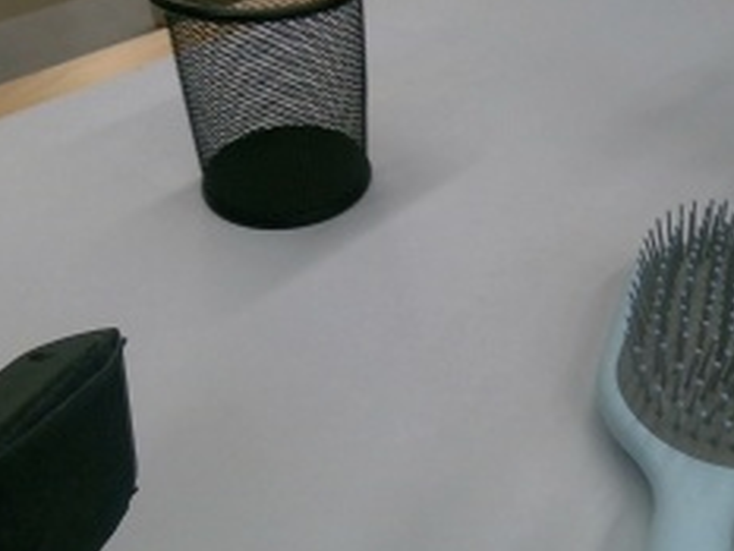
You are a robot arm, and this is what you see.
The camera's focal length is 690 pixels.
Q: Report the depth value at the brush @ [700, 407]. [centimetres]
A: Close to 19.4 centimetres.
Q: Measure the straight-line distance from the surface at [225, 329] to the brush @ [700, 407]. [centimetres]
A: Approximately 16.9 centimetres.
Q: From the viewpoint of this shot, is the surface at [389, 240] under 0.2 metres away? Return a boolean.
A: False
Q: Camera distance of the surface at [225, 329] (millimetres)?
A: Maybe 266 millimetres.
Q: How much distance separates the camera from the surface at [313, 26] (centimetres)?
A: Looks like 26.2 centimetres.
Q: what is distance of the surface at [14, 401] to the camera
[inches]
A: Close to 2.7 inches.
